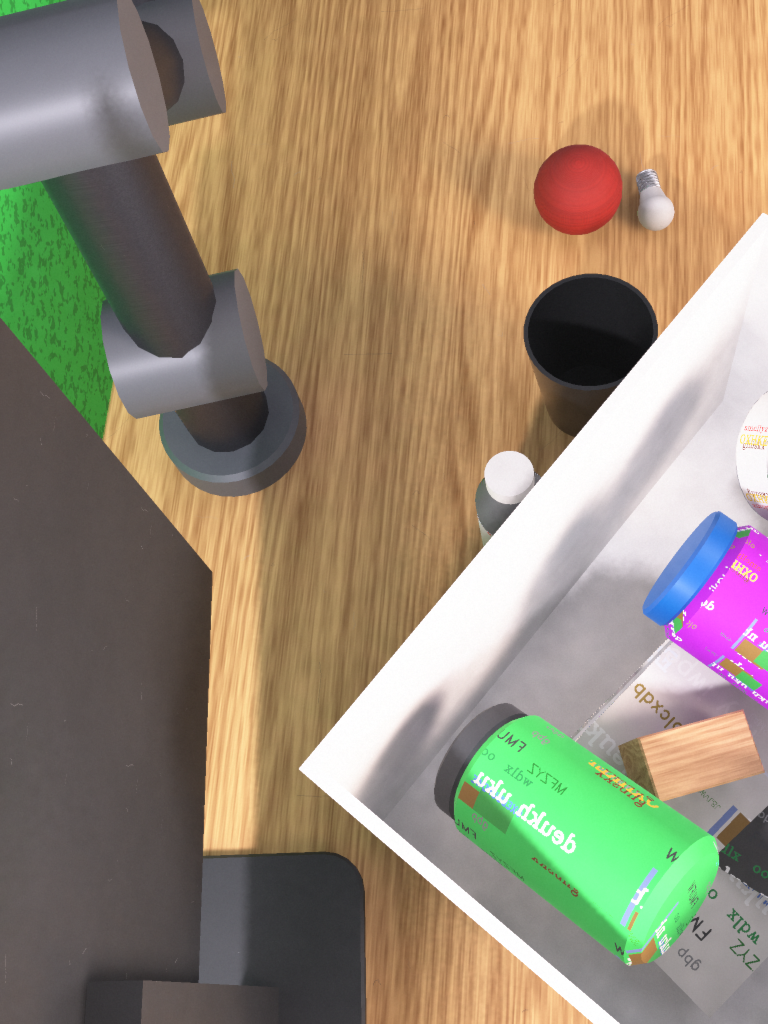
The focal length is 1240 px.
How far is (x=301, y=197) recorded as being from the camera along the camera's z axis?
1.015m

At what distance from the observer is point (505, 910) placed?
789 millimetres

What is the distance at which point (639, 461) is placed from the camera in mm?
792

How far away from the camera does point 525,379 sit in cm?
92.7

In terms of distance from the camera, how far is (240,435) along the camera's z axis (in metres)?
0.883

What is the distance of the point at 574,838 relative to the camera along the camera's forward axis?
62.2 cm

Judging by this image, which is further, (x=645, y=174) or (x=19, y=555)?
(x=645, y=174)

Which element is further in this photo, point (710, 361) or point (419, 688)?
point (710, 361)

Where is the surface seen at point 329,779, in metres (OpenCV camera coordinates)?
(-0.027, 0.133, 0.616)

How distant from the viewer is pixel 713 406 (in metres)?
0.879

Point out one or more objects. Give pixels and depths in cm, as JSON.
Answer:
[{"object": "block", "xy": [693, 756], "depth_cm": 68.4}, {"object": "ball", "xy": [578, 189], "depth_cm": 90.9}]

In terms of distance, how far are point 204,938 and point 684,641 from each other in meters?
0.366

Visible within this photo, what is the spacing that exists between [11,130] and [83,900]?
1.190 ft

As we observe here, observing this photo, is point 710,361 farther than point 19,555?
Yes

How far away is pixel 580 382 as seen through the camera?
3.002 feet

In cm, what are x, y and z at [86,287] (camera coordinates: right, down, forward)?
(-32.5, -24.5, 135.6)

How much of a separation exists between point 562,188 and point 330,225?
19.6cm

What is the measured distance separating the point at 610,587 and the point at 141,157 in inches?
16.72
